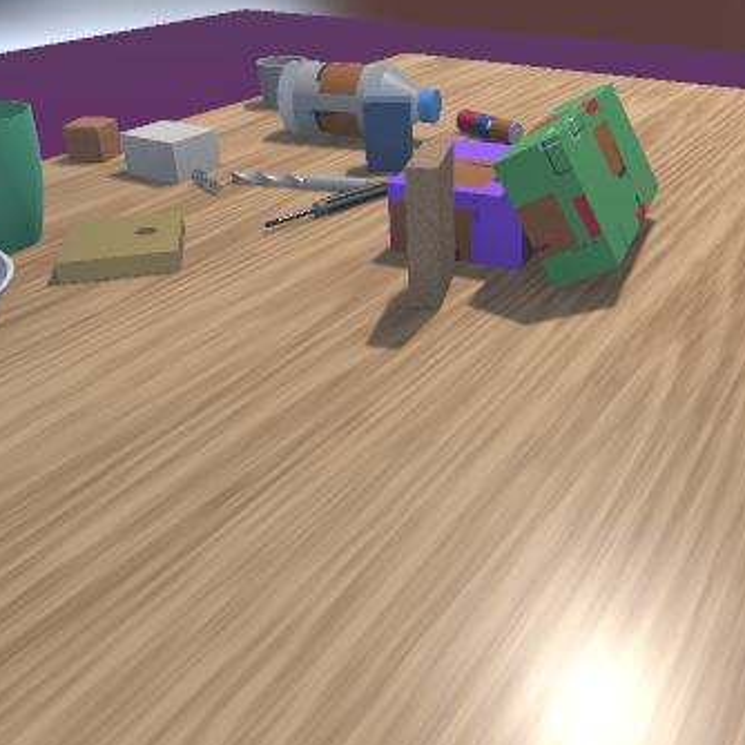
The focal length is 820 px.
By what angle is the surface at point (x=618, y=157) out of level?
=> 60 degrees.
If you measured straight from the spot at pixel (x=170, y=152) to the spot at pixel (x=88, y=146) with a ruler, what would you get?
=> 10.7 centimeters.
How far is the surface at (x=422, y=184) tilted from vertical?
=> 0 degrees.
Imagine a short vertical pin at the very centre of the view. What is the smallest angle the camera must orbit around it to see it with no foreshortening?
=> 32 degrees.
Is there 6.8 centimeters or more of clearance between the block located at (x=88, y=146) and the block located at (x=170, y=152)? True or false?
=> False.
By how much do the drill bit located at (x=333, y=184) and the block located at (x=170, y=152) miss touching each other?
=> 3.3 centimeters.
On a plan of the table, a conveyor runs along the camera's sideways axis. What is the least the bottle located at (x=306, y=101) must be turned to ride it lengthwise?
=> 22 degrees.
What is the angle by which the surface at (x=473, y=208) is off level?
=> 90 degrees.
